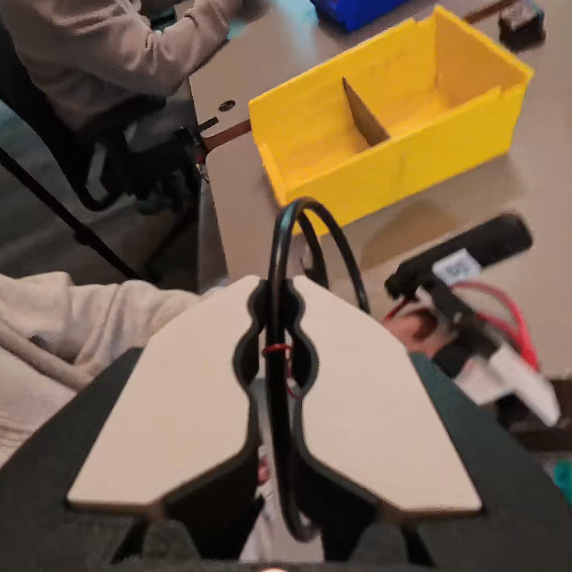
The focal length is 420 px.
distance from camera to the dark divider at (366,118)? Answer in centimetres. Reply in plain English.
Looks like 57.9cm.

Taking the surface at (148,498) as the reference, how far behind it is the surface at (322,364) in depth? Answer in centimetres. Reply in plain English.
My estimate is 2.9cm.

Who's closer to the camera, the surface at (55,326) or the surface at (570,42)? Reply in plain English.
The surface at (55,326) sits closer.

